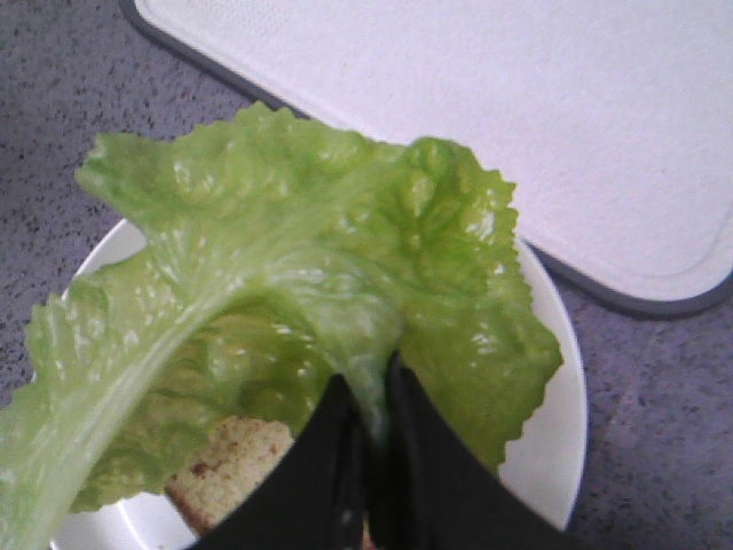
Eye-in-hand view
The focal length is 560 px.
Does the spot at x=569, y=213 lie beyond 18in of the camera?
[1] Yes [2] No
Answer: [2] No
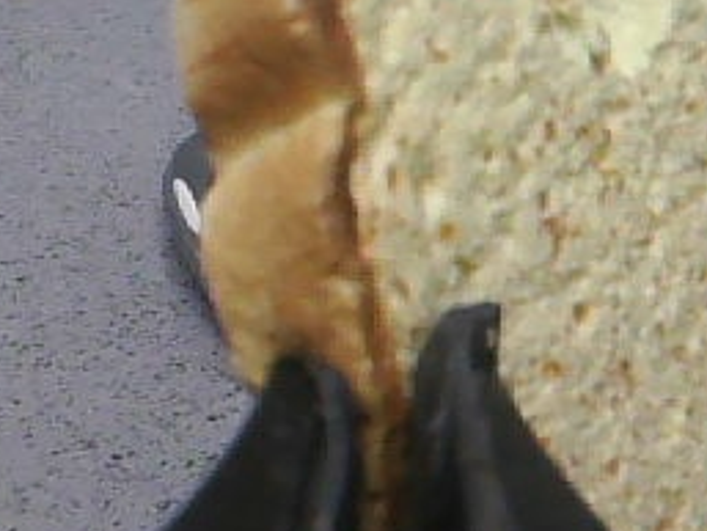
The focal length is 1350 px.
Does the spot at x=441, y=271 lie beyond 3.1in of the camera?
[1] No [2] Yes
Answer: [2] Yes
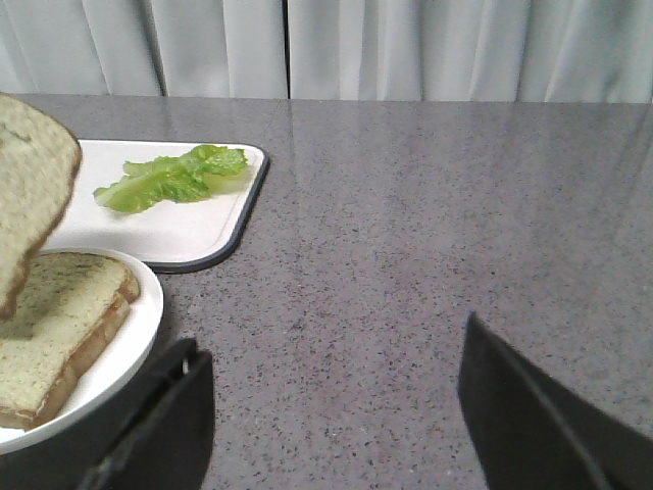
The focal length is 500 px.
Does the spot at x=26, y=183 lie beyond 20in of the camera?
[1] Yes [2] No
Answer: [2] No
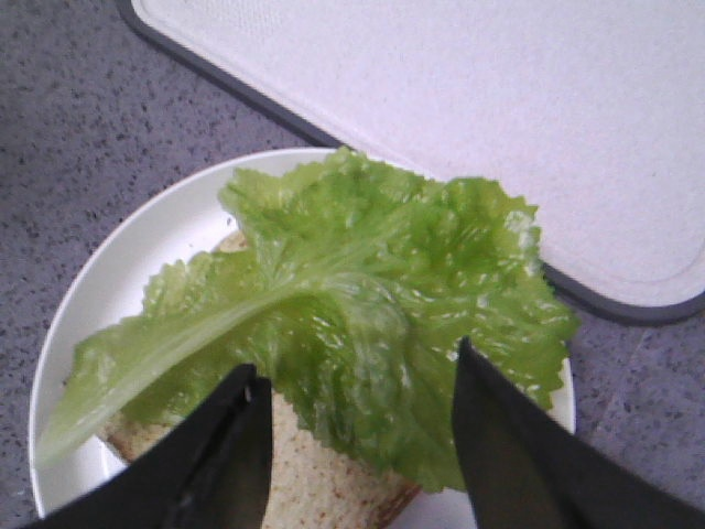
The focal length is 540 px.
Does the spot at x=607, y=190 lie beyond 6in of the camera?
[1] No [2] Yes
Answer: [2] Yes
